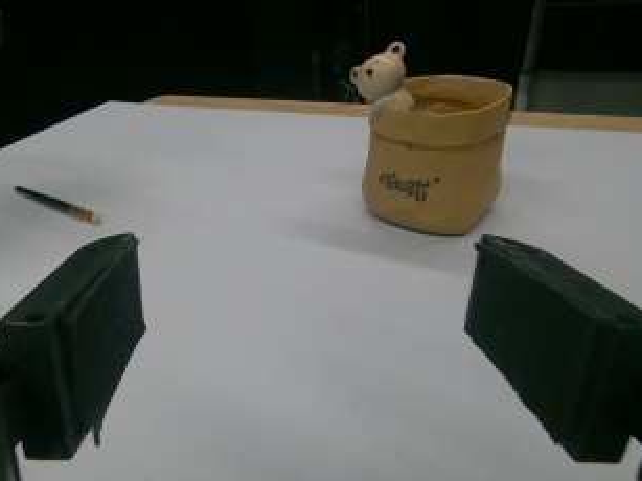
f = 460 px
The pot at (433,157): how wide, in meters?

0.074 m

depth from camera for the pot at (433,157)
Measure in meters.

0.249 m

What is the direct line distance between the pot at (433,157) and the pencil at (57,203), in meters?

0.310 m

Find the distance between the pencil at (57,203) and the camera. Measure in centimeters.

39.4 cm

